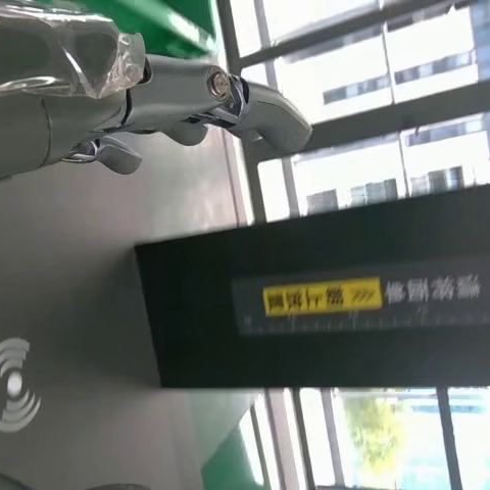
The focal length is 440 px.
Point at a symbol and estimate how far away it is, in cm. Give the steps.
Position in the image: (6, 357)
Opposite edges: (4, 340), (22, 427)
Apparent span = sqrt((22 - 4)**2 + (427 - 340)**2) = 89 px
Physical span ~ 6.0 cm
Distance from the camera = focal length * physical span / apparent span = 440 * 6.0 / 89 = 29.7 cm
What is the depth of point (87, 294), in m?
0.37
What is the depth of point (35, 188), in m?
0.34
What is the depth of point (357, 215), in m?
0.35
